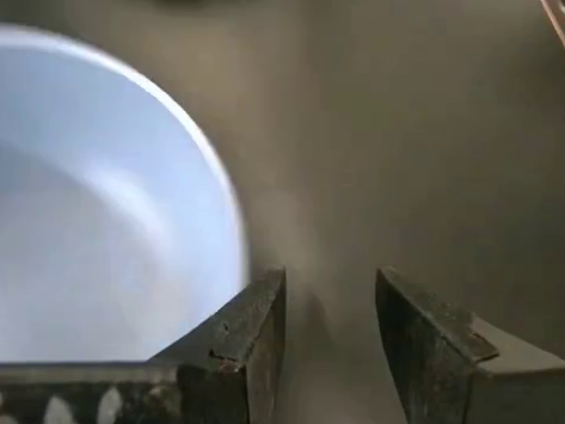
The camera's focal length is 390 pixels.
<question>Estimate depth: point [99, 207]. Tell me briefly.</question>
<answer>Roughly 16.2 cm from the viewpoint.</answer>
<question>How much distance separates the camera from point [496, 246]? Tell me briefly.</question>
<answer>Around 18.9 cm.</answer>
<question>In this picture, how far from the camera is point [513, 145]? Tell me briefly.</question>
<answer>Somewhere near 20.1 cm.</answer>
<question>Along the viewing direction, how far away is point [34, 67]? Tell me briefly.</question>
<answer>Around 12.5 cm.</answer>
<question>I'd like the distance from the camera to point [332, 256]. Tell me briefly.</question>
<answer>About 18.1 cm.</answer>
